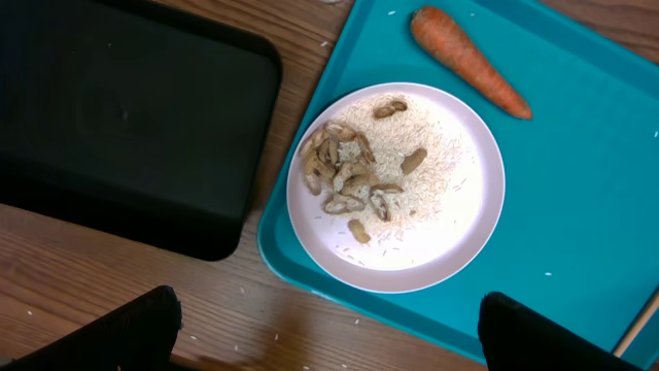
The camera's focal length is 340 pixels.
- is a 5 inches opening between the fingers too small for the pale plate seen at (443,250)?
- yep
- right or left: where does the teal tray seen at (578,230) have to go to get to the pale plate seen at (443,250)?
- left
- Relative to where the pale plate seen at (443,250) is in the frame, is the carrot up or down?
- up
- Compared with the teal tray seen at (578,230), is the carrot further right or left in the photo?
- left
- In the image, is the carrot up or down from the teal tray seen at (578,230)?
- up
